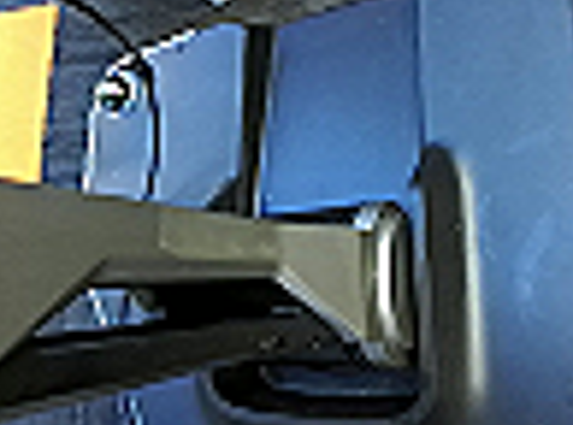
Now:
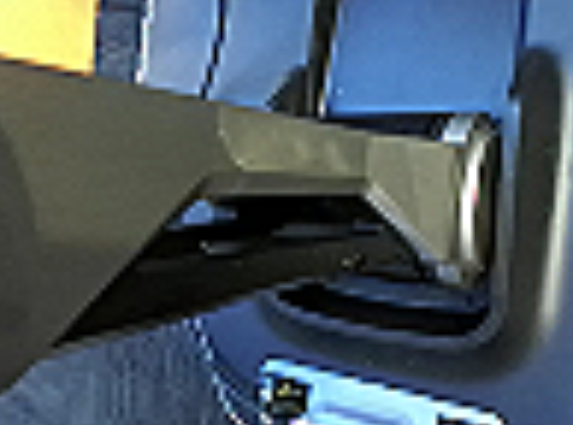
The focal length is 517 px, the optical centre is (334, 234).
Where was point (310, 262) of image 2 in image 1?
[223, 344]
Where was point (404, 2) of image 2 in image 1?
[320, 116]
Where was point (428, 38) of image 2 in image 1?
[343, 144]
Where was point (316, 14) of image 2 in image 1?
[243, 133]
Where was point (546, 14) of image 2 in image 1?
[439, 116]
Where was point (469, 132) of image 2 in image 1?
[376, 219]
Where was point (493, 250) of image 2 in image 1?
[417, 329]
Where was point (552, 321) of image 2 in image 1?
[482, 392]
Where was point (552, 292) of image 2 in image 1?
[478, 362]
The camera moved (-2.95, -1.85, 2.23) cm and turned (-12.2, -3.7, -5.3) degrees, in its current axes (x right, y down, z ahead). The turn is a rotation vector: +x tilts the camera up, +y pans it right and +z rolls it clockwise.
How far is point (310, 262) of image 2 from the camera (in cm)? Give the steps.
In image 1: (223, 344)
Lens distortion: small
With the camera's turn undone = (223, 344) rotated by (12.2, 3.7, 5.3) degrees = (255, 223)
Shift in x = 255 − 310 = -55 px
Pixels from centre = 255 − 334 = -79 px
Depth = (focal length × move right − pixels from centre × move ahead) ÷ shift = (517 × (-2.95) − (-79) × 2.23) ÷ (-55) = (-1525.15 − (-176.17)) ÷ (-55) = -1348.98 ÷ (-55) = 24.5 cm
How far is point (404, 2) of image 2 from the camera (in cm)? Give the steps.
In image 1: (320, 116)
Lens distortion: small
With the camera's turn undone = (320, 116) rotated by (12.2, 3.7, 5.3) degrees = (371, -7)
Shift in x = 371 − 404 = -33 px
Pixels from centre = 371 − 334 = 37 px
Depth = (focal length × move right − pixels from centre × move ahead) ÷ shift = (517 × (-2.95) − 37 × 2.23) ÷ (-33) = (-1525.15 − 82.51) ÷ (-33) = -1607.66 ÷ (-33) = 48.7 cm
